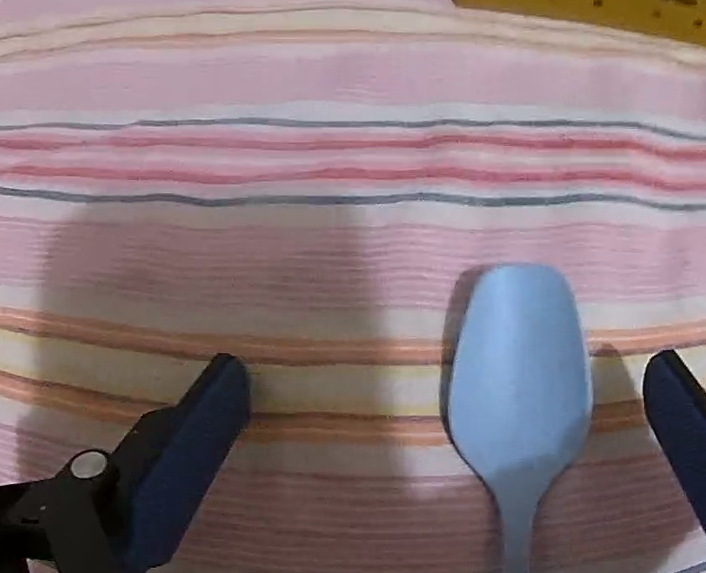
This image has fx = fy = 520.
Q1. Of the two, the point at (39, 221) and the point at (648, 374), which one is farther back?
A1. The point at (39, 221)

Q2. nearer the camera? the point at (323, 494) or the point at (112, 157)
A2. The point at (323, 494)

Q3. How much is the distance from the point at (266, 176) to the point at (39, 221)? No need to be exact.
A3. 8 centimetres

